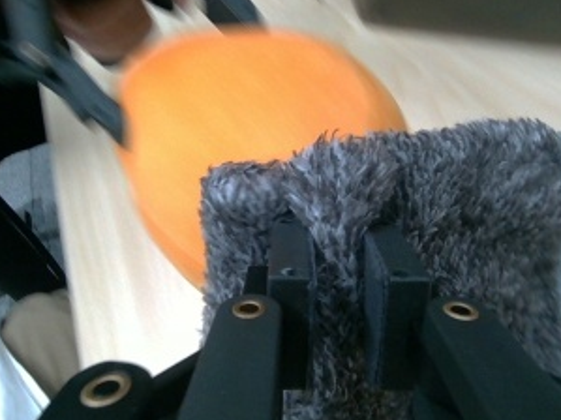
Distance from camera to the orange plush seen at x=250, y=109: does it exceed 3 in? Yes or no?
yes

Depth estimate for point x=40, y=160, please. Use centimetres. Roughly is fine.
That's 159 cm.

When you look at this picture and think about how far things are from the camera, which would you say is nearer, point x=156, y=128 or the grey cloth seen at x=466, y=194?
Pretty sure it's the grey cloth seen at x=466, y=194.

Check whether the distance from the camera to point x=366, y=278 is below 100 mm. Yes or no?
yes

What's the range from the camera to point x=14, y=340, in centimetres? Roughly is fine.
Approximately 33 cm.

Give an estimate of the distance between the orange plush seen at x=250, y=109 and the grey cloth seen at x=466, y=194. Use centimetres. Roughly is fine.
Roughly 8 cm.

